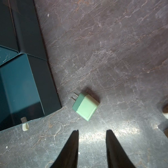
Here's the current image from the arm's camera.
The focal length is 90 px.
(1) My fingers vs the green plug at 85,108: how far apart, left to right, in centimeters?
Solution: 1.3 centimetres left
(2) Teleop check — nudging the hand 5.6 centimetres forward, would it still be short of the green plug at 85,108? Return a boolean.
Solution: true
